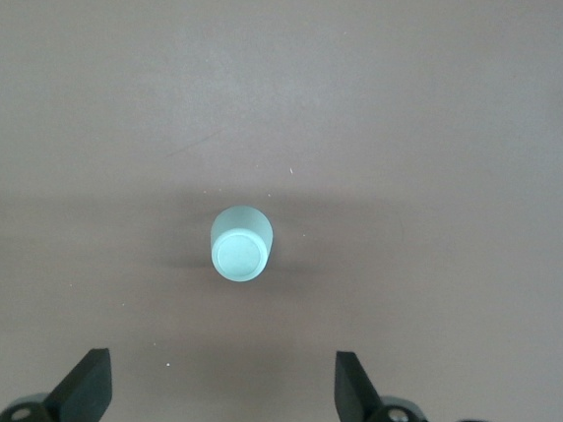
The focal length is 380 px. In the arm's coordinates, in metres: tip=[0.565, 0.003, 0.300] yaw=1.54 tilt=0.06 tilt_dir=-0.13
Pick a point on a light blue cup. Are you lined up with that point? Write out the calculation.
Light blue cup: pixel (242, 234)
Spot straight below the gripper: (240, 242)
Error right in the picture ≈ 0.002 m
Error up in the picture ≈ 0.008 m
Picture right, in the arm's axes = (cos(yaw), sin(yaw)) = (cos(1.54), sin(1.54)) = (0.031, 1.000)
Picture up, in the arm's axes = (-sin(yaw), cos(yaw)) = (-1.000, 0.031)
Move = error right · picture right + error up · picture up = 0.002 · (0.031, 1.000) + 0.008 · (-1.000, 0.031) = (-0.008, 0.002) m
Target = tip + move = (0.565, 0.003) + (-0.008, 0.002) = (0.557, 0.005) m
Distance to move = √((-0.008)² + 0.002²) = 0.008 m
Lined up (within 0.02 m)? 0.008 < 0.02, so yes
